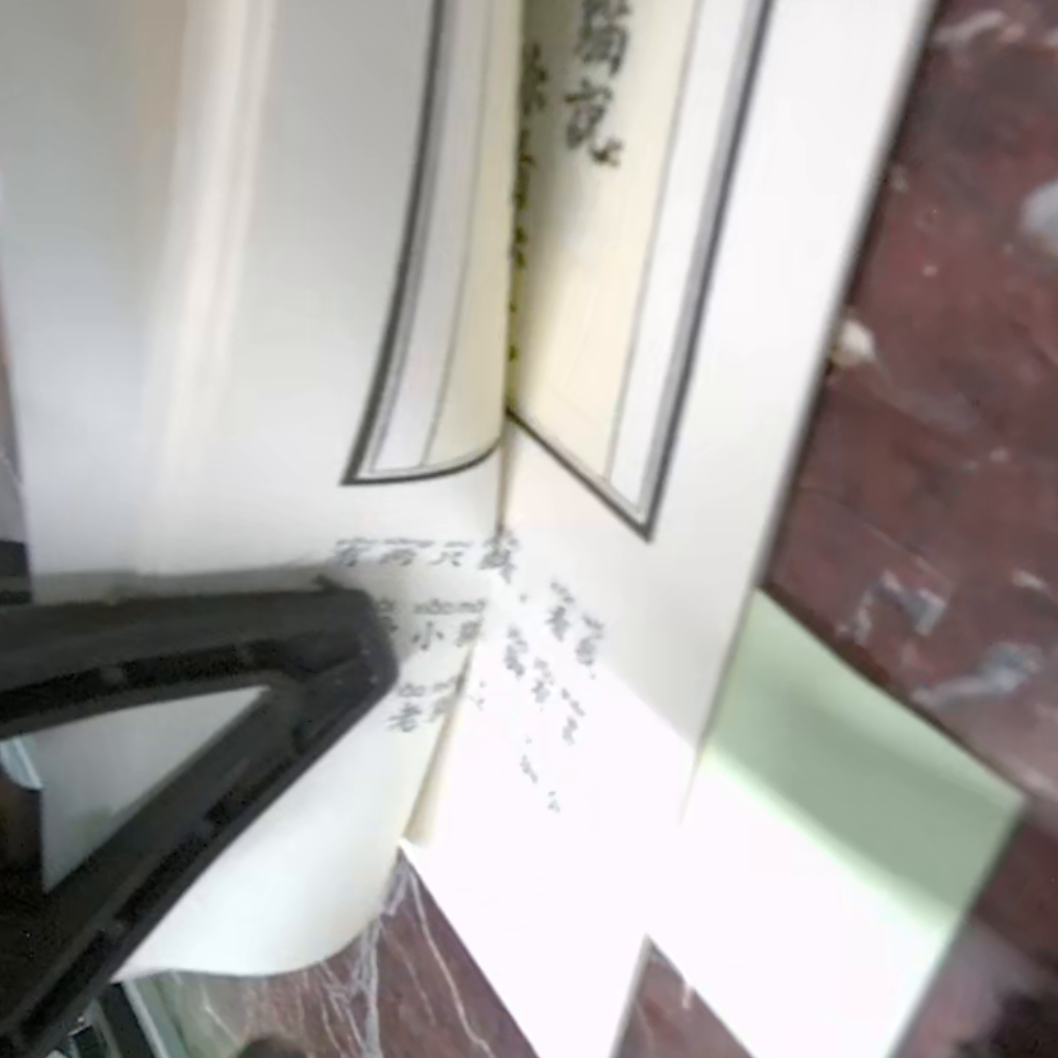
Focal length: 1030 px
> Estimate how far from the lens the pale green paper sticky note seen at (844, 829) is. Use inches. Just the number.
4.0
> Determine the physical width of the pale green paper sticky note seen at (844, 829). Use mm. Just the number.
33
